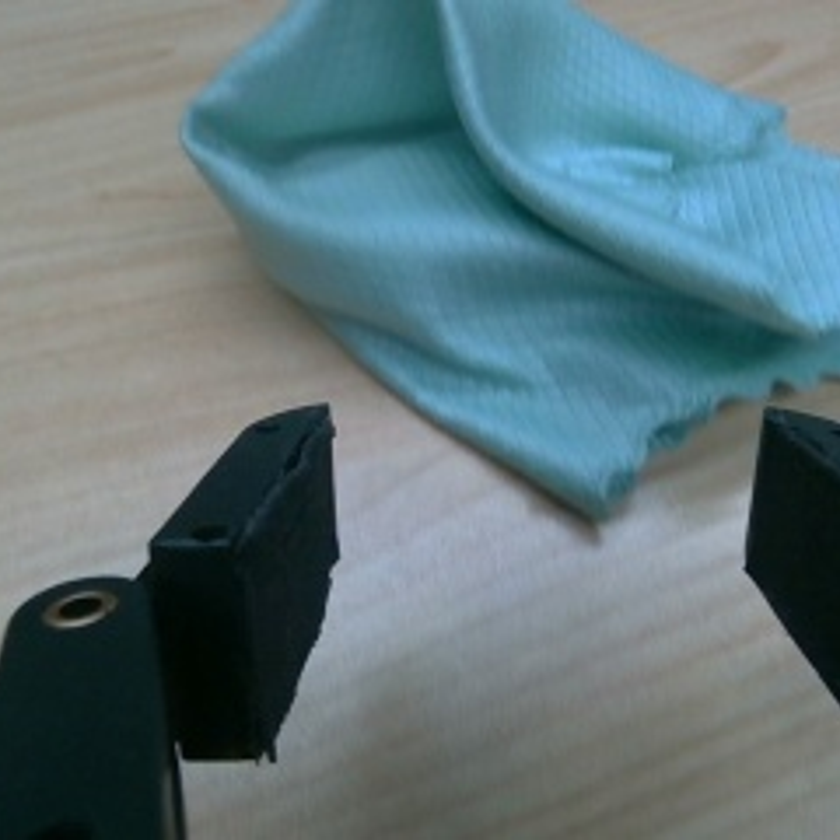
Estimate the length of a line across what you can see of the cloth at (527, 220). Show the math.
Real span ≈ 12.5 cm
Endpoints: (243, 56), (810, 384)
Apparent span = √((810 − 243)² + (384 − 56)²) = 655 px
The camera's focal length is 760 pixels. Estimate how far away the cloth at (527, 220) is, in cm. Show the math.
Depth = focal length × real span ÷ apparent span = 760 × 12.5 ÷ 655 = 14.5 cm
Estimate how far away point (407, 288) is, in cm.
14.5
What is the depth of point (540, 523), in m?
0.138
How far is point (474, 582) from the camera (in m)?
0.132
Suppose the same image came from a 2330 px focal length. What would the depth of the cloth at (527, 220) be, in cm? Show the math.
Depth = focal length × real span ÷ apparent span = 2330 × 12.5 ÷ 655 = 44.5 cm
